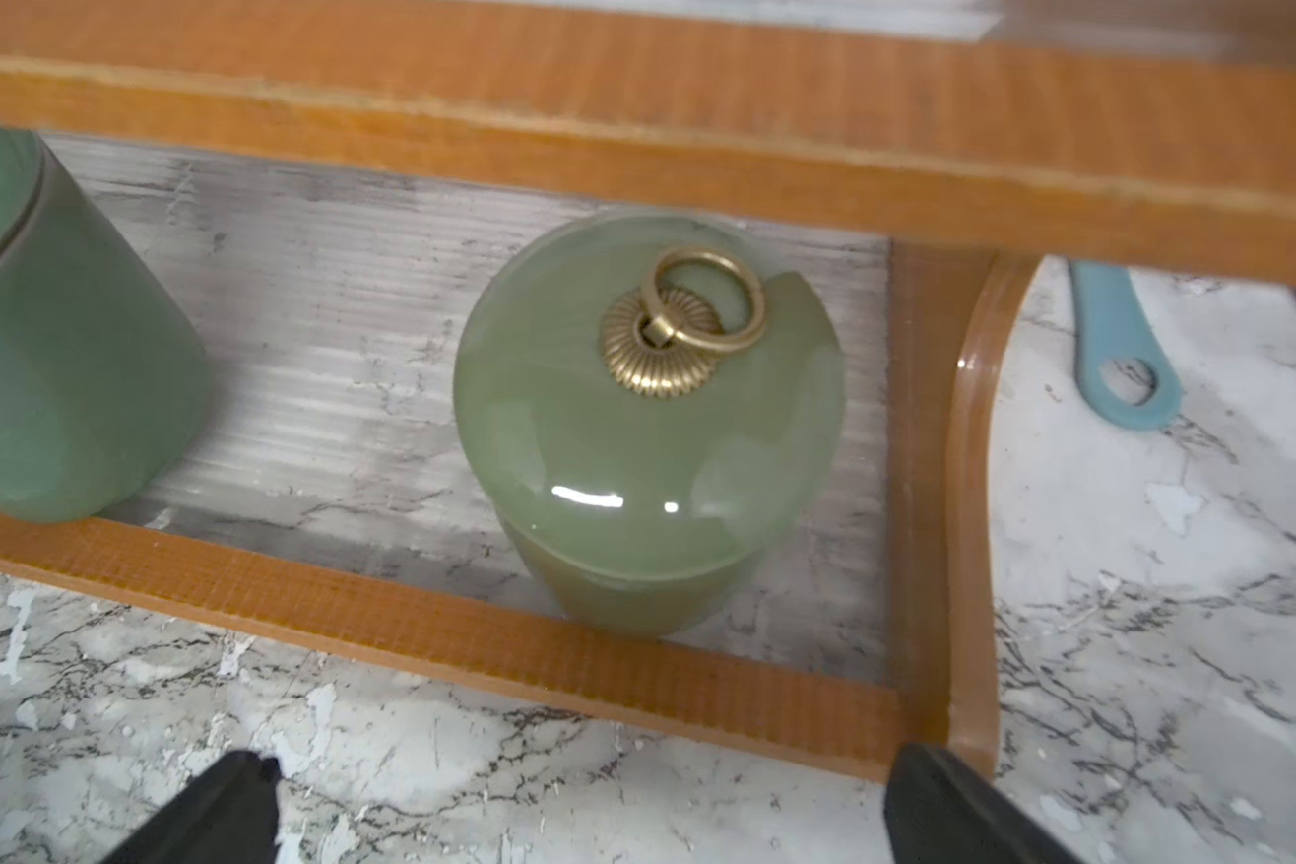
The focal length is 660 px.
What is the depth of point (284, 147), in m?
0.076
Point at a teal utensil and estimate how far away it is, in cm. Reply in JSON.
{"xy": [1109, 317], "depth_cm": 23.1}
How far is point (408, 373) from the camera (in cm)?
23.9
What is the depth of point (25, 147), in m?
0.156
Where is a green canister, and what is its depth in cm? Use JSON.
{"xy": [650, 355], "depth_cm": 11.5}
